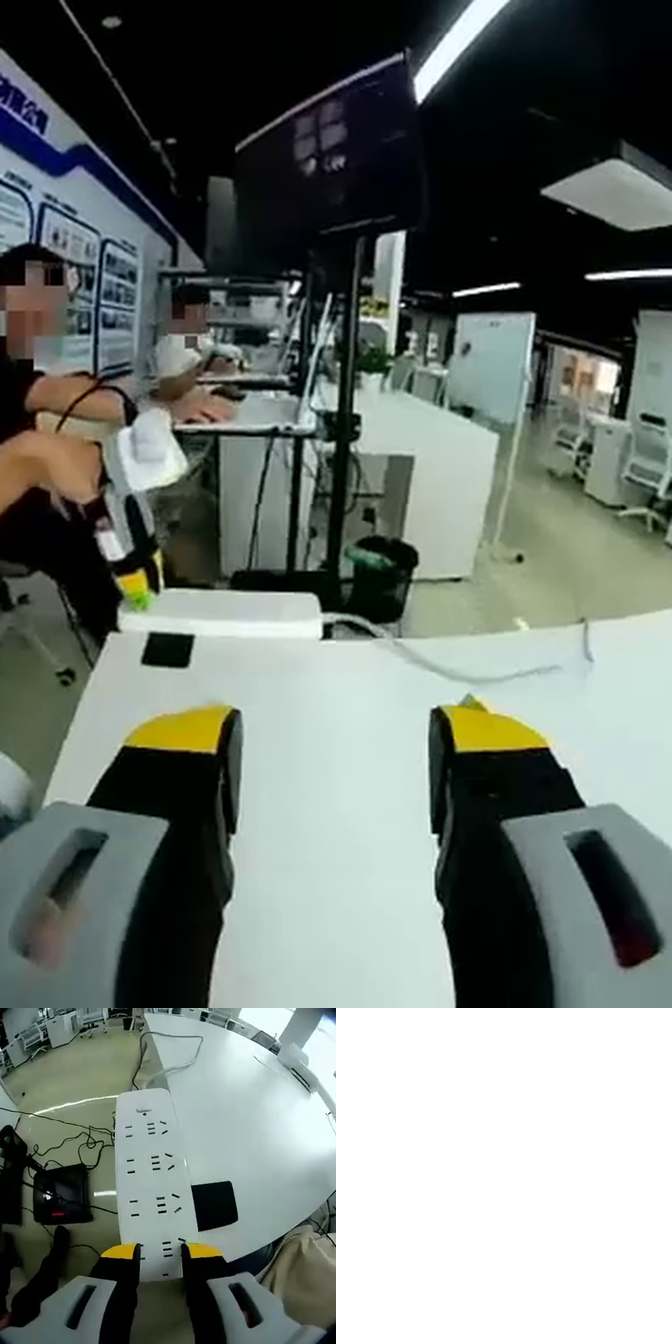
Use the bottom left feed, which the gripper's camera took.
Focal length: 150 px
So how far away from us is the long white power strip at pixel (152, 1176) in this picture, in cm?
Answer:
14.2cm
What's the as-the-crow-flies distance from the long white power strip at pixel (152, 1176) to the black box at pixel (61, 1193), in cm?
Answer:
87.4cm
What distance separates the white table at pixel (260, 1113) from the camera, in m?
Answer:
0.235m
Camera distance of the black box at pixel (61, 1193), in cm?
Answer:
72.8cm
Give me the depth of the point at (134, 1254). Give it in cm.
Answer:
8.5cm
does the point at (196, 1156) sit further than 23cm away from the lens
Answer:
no
